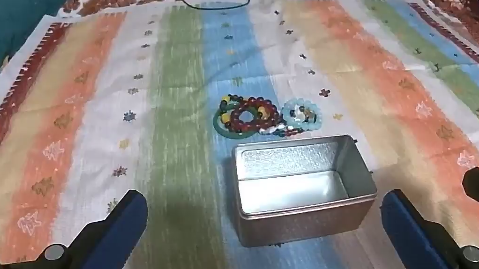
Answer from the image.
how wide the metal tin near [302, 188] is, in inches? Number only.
4.5
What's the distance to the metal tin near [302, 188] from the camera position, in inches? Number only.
13.9
